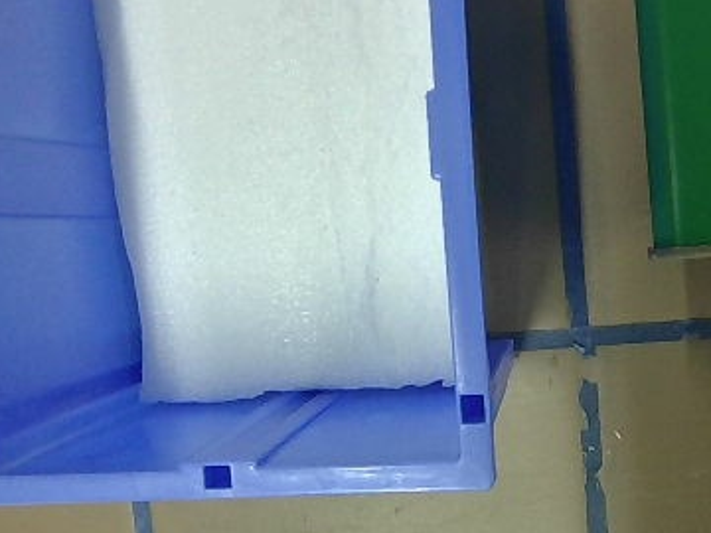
Prompt: Tell me the distance from the viewpoint to the point at (514,77). In centimetres, please. Digits only.
Response: 43.9

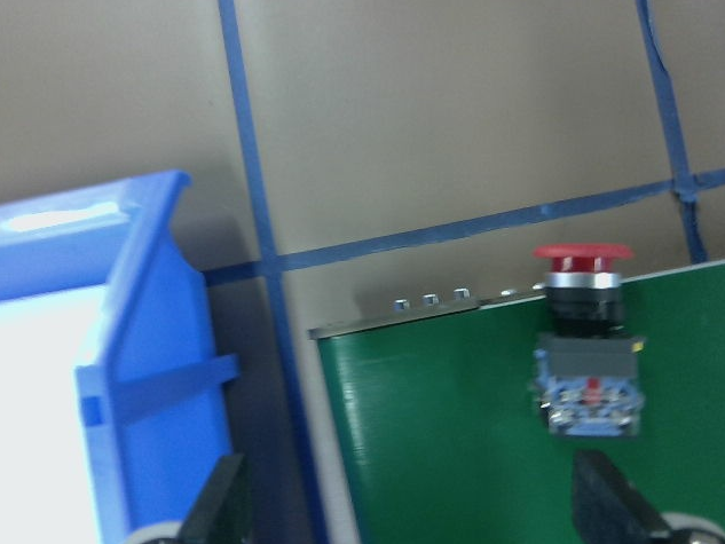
Prompt: Tell me the distance from the viewpoint to the point at (155,320). In centimetres, please. Digits only.
Response: 24.3

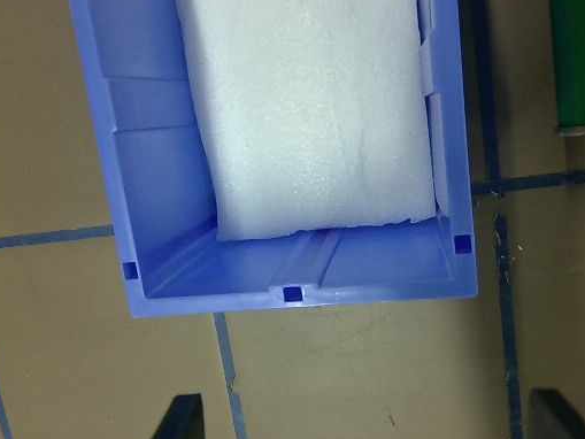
Prompt: Tell me the distance from the viewpoint to the point at (54,434). In centimetres, please. Digits only.
Response: 53.0

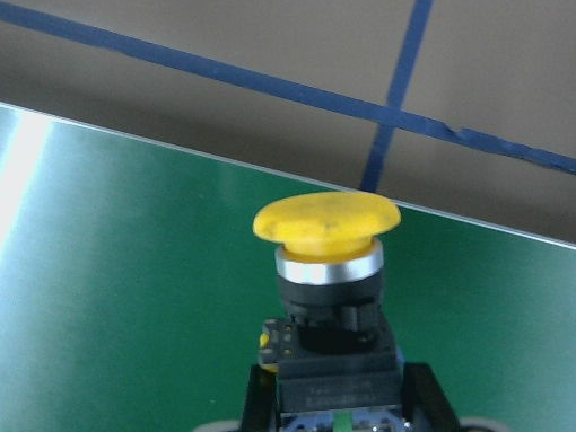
Prompt: Tell me the distance from the viewpoint to the point at (428,252). In centimetres, please. Digits only.
Response: 23.5

